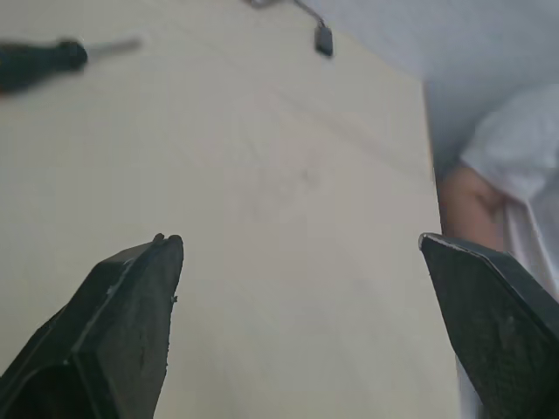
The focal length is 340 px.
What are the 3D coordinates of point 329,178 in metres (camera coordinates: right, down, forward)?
(0.048, -0.028, 0.319)

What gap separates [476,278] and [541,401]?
0.024m

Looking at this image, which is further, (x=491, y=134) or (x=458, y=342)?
(x=491, y=134)

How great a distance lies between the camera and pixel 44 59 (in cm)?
23.7

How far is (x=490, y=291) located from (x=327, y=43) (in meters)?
0.594

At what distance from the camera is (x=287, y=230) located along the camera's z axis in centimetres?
24.5

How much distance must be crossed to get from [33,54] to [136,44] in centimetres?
12.5

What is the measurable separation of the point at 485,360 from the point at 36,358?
8.4 cm

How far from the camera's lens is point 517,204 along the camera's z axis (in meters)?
0.527

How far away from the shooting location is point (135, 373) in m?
0.065

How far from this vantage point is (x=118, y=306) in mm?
61

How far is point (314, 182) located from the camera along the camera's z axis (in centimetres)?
30.3

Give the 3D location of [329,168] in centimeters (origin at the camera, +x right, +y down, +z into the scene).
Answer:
(5.0, -3.9, 33.1)

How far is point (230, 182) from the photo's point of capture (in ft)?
0.843

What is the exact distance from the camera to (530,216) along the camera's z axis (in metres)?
0.509

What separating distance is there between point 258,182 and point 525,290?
220 millimetres

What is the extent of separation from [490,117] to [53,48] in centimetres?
64.9

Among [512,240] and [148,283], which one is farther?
[512,240]

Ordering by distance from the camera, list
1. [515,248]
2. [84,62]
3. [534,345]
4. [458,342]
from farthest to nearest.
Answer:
[515,248], [84,62], [458,342], [534,345]

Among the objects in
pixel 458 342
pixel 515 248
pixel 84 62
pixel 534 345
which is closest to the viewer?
pixel 534 345

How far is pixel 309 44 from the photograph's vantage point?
56.5cm

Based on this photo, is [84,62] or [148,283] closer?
[148,283]

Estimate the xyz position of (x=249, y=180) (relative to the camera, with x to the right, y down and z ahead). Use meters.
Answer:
(-0.022, -0.023, 0.269)
